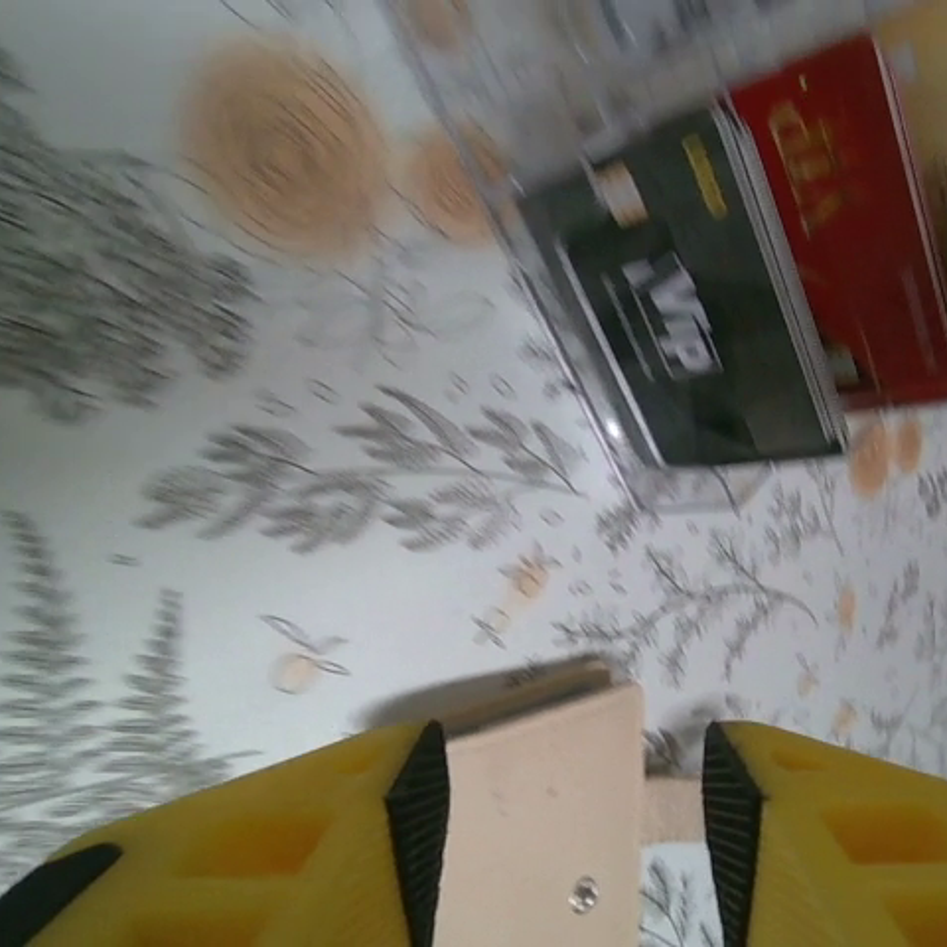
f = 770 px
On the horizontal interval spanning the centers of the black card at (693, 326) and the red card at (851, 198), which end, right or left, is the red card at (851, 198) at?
Right.
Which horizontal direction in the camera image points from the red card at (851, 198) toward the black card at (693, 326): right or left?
Left.
